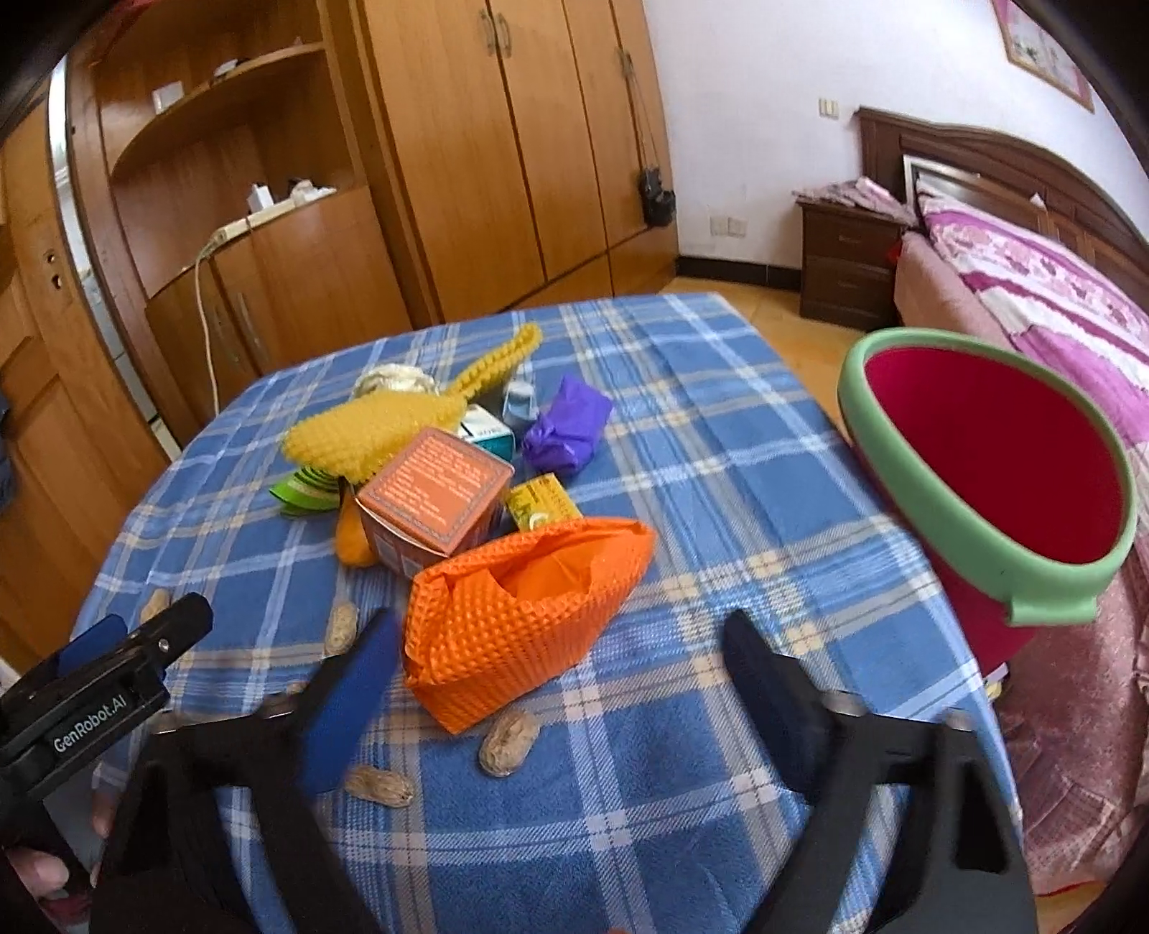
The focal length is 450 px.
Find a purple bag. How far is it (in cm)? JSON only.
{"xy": [568, 424], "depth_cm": 22.4}
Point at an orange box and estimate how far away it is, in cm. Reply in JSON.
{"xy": [439, 496], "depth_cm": 16.2}
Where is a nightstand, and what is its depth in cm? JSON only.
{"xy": [848, 259], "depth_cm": 127.8}
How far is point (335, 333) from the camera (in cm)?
75.5
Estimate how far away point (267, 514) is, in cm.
24.9
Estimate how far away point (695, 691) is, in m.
0.14
